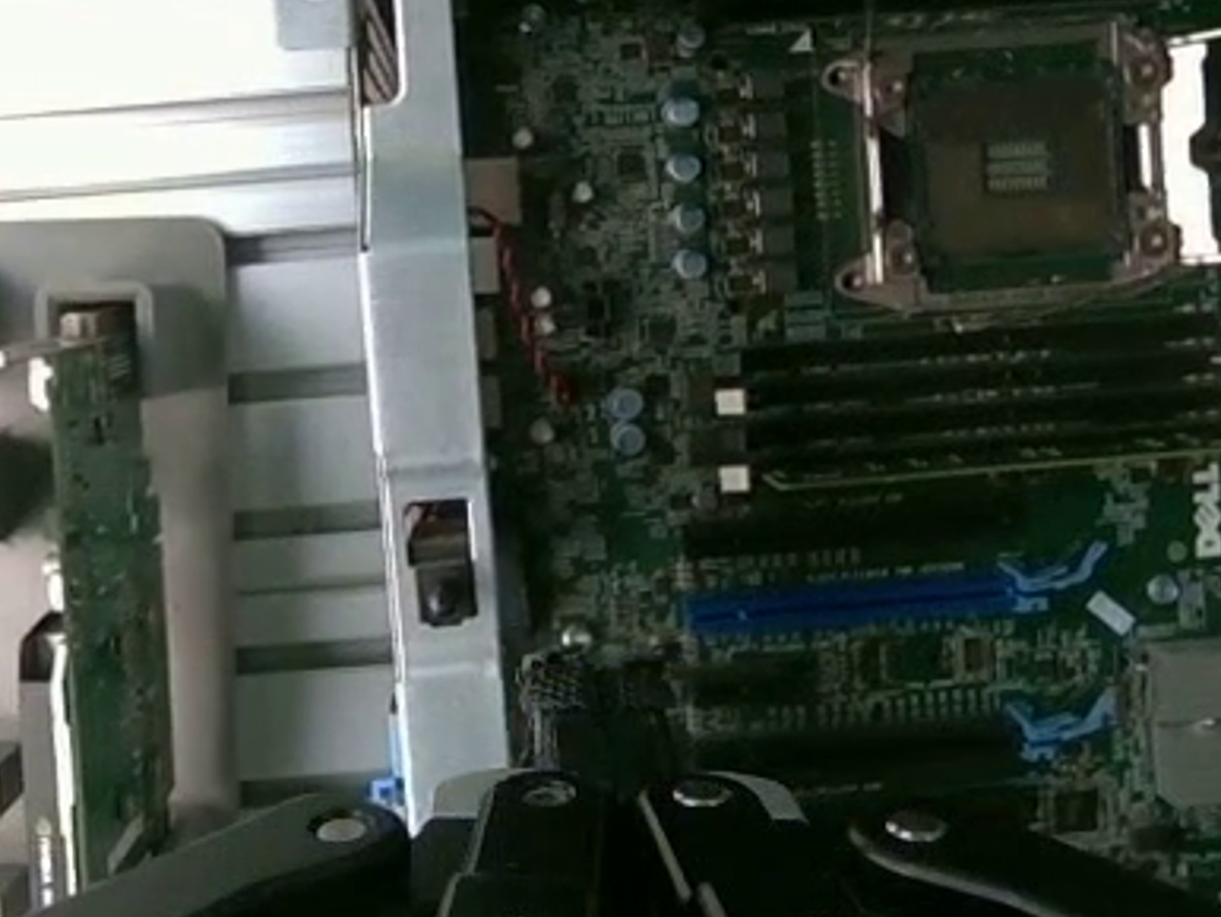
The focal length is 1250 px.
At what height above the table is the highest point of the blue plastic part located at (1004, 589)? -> 1.1 inches
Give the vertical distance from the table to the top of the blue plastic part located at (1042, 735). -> 1.2 inches
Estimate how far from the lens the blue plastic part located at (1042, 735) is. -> 13.3 inches
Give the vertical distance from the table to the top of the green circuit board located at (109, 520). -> 3.0 inches
